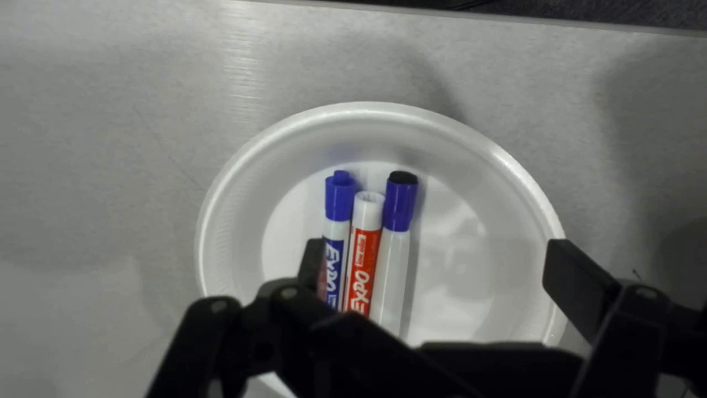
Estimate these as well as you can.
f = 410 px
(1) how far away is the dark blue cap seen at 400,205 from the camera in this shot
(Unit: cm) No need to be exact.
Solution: Approx. 23 centimeters.
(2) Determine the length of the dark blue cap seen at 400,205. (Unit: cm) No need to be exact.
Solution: Approx. 3 centimeters.
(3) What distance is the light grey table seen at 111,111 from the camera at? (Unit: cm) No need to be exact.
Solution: Approx. 25 centimeters.
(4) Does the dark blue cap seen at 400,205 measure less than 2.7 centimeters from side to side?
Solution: Yes.
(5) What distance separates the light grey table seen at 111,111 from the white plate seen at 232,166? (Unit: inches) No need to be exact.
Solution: Approx. 4 inches.
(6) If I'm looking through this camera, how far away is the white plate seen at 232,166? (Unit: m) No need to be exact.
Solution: Approx. 0.23 meters.
